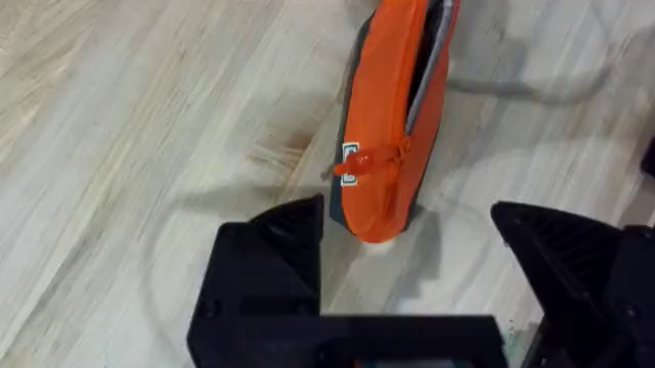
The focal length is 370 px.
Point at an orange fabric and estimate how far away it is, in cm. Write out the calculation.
Position in the image: (376, 200)
Edges: (349, 108), (437, 125)
Size in pixels = √((437 − 349)² + (125 − 108)²) = 90 px
True size ≈ 7.6 cm
Depth = focal length × true size ÷ size in pixels = 370 × 7.6 ÷ 90 = 31.2 cm
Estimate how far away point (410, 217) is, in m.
0.36
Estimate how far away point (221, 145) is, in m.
0.35
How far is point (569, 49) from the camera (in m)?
0.40
